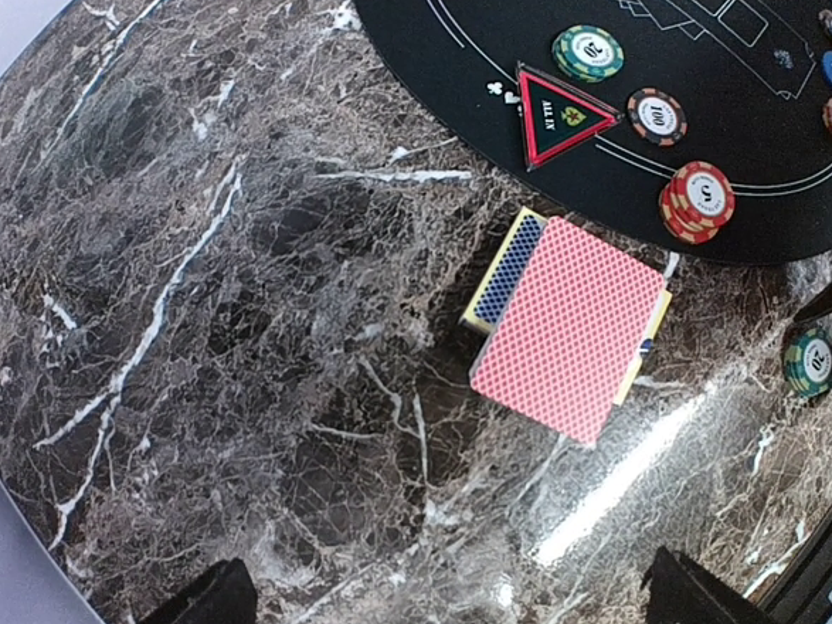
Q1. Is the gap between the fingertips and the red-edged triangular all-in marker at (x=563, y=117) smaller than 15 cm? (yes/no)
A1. no

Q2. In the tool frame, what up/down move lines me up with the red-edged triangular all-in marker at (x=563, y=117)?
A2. 9.6 cm up

